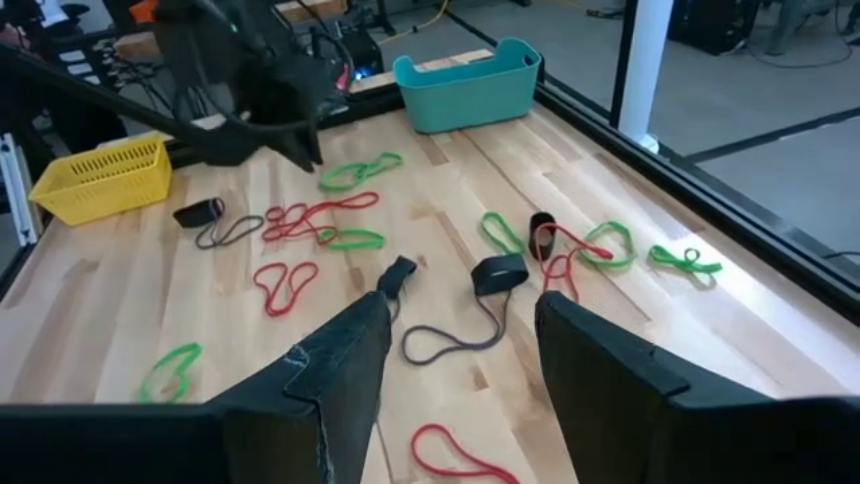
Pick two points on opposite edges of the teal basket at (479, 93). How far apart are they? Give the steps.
Actual size ~ 18.4 cm
Opposite edges: (403, 97), (536, 74)
Apparent size = sqrt((536 - 403)**2 + (97 - 74)**2) = 135 px
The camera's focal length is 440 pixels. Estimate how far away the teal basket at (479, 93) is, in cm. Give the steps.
Distance = focal length * actual size / apparent size = 440 * 18.4 / 135 = 60.0 cm
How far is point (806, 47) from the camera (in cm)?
243.2
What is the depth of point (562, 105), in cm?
60.8
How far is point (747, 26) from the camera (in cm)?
253.5
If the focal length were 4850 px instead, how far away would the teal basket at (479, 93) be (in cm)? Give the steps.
Distance = focal length * actual size / apparent size = 4850 * 18.4 / 135 = 661.0 cm
